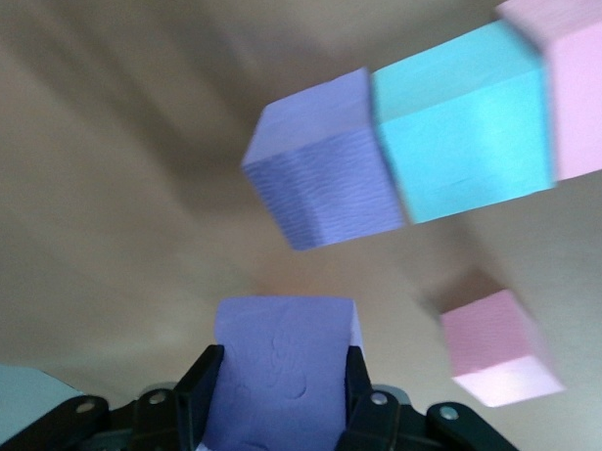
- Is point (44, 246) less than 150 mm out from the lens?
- No
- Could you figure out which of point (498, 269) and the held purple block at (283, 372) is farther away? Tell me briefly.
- point (498, 269)
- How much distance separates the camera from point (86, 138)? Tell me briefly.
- 243 mm, roughly.
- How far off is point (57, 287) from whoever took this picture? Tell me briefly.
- Roughly 353 mm.
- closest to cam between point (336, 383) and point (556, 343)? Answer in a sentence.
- Point (336, 383) sits closer.
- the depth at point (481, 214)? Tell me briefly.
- Roughly 252 mm from the viewpoint.
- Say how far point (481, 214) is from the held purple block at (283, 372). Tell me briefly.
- Looks like 182 mm.
